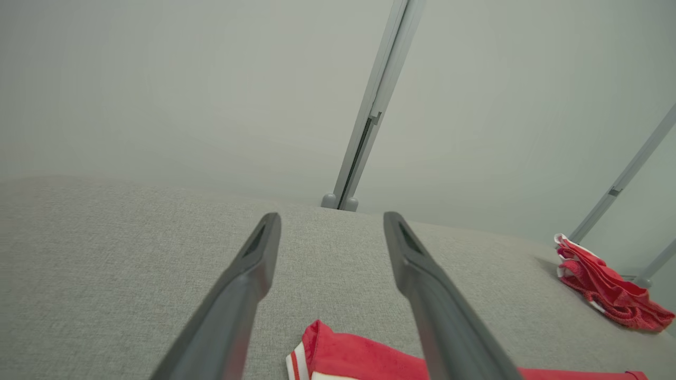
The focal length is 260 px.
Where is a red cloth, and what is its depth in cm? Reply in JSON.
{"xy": [613, 294], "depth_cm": 36.9}
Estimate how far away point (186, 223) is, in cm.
31.0
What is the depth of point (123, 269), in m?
0.229
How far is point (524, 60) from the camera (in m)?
0.663
